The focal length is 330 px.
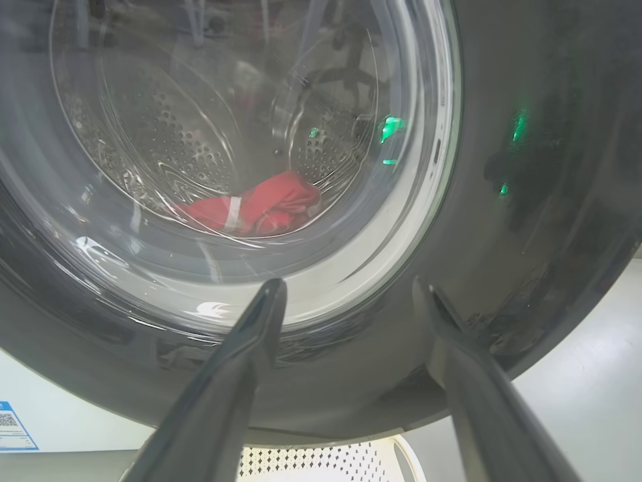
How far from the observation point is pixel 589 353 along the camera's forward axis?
76.5cm

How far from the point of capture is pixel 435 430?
54.2cm

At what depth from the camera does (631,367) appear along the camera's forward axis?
2.428ft

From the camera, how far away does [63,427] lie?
400 mm

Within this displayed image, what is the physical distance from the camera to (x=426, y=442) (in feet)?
1.716

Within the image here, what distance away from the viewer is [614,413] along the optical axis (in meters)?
0.613

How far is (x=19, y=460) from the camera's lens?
0.435 metres

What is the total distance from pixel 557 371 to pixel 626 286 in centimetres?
70.9

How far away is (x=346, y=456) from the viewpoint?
0.446 m

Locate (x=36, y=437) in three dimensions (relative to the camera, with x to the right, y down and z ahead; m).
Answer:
(-0.344, 0.238, 0.407)

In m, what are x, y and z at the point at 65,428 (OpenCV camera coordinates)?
(-0.303, 0.222, 0.401)

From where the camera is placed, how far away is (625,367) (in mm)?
738

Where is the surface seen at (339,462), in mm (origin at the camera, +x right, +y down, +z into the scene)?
(26, 309, 453)
